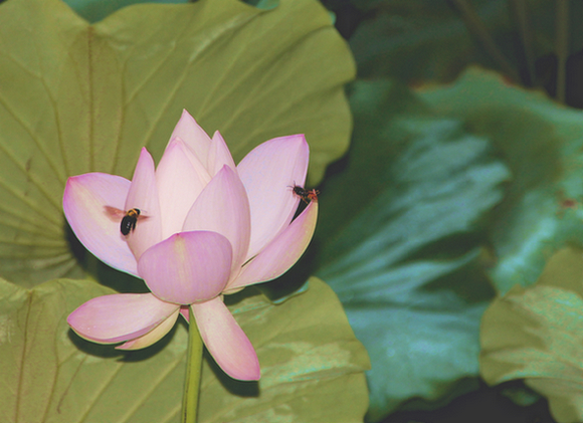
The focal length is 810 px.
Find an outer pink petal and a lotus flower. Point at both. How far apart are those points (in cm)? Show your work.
Outer pink petal: pixel (273, 186), depth ≈ 57.0 cm
Lotus flower: pixel (192, 237), depth ≈ 49.3 cm
Offset in the image plane ≈ 5.8 cm
Depth offset = 57.0 - 49.3 = 7.7 cm
Total distance = sqrt(offset in the image plane^2 + depth offset^2) = sqrt(5.8^2 + 7.7^2) = 9.6 cm
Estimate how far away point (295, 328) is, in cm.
67.4
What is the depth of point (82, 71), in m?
0.73
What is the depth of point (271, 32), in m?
0.79
